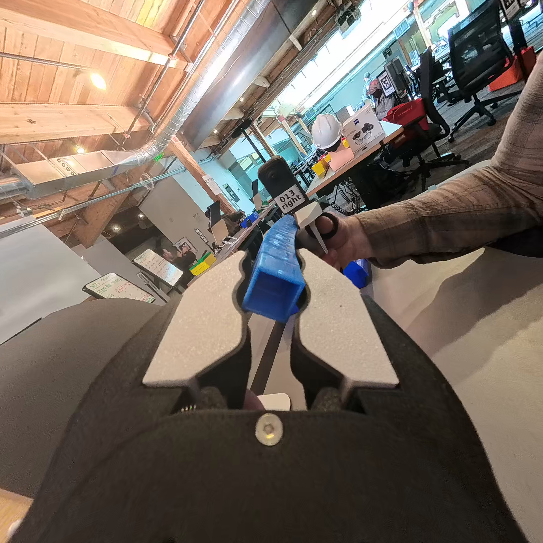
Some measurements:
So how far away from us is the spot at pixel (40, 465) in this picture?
9.3 inches.

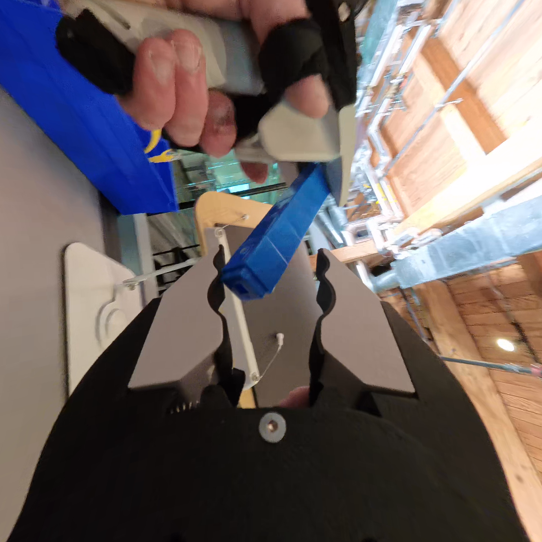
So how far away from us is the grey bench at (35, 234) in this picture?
9.2 inches.

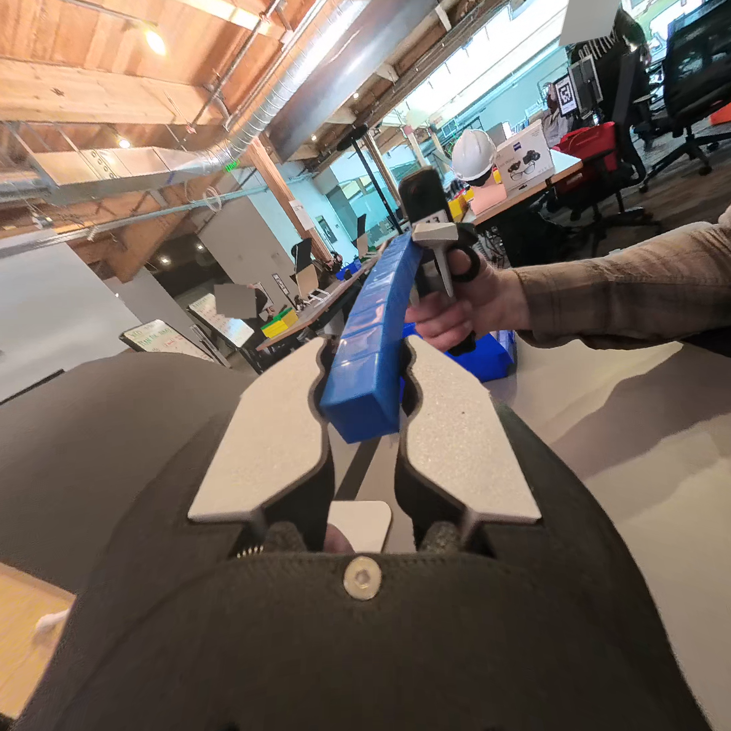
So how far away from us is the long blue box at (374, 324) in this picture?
4.9 inches.

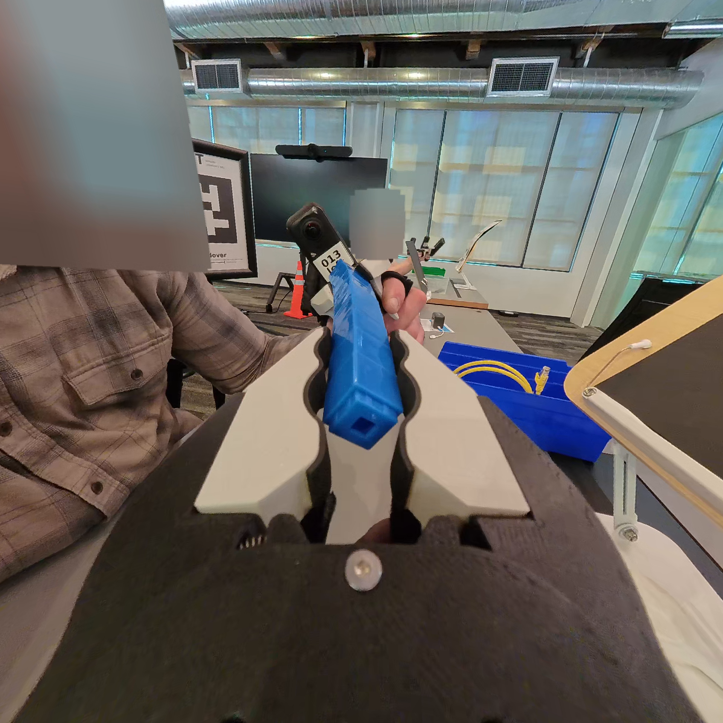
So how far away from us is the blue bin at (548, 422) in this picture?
18.9 inches.

